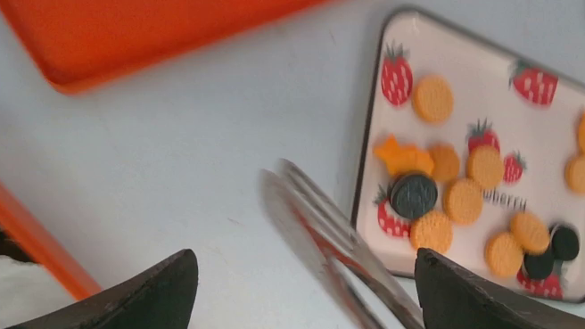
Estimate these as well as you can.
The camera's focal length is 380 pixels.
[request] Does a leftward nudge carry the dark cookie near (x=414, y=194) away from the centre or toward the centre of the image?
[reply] toward the centre
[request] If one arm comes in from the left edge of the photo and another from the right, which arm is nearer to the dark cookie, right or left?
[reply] right
